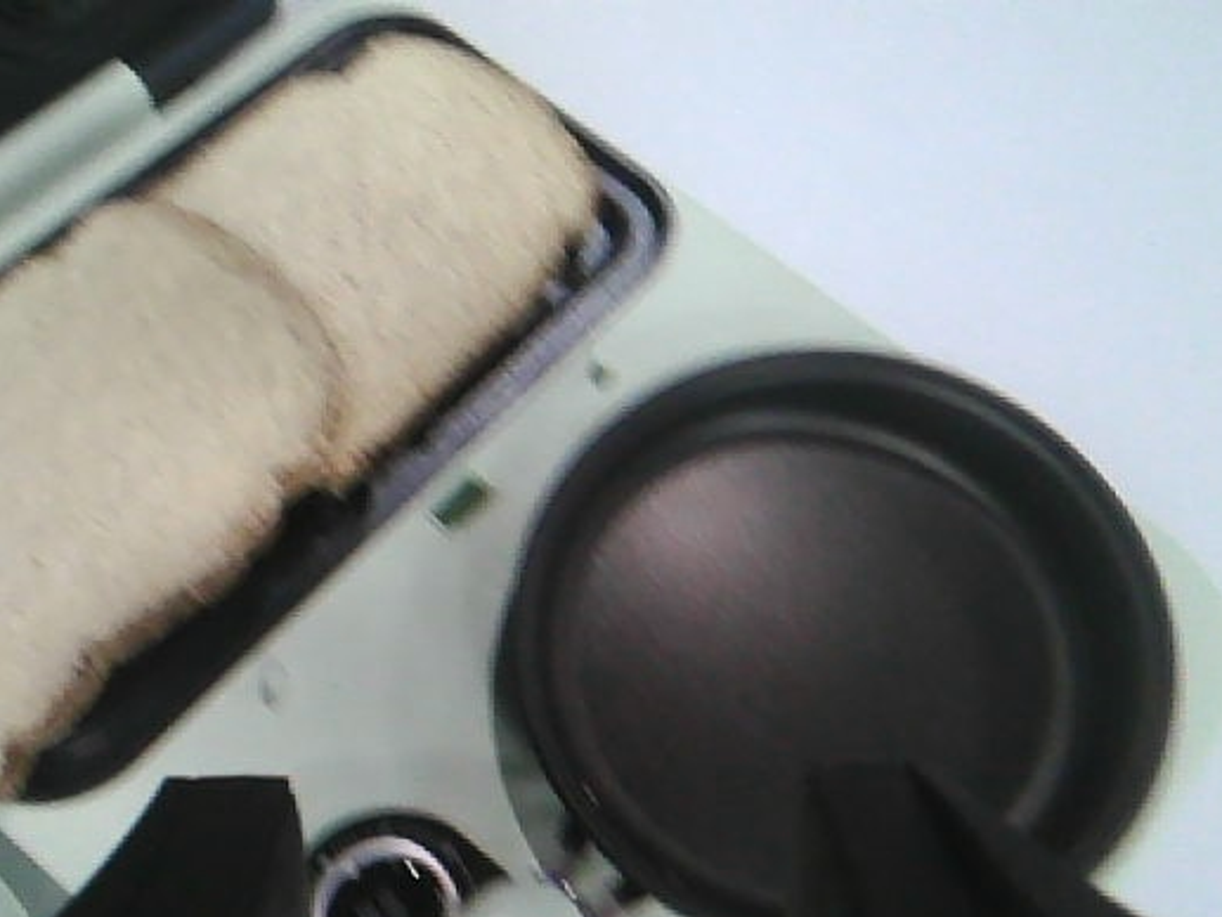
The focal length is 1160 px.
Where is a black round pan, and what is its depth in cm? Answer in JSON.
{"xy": [819, 556], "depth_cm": 30.9}
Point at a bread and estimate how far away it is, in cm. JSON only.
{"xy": [410, 183], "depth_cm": 32.5}
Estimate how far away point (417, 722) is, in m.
0.282
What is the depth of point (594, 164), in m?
0.345
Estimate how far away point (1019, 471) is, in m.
0.302
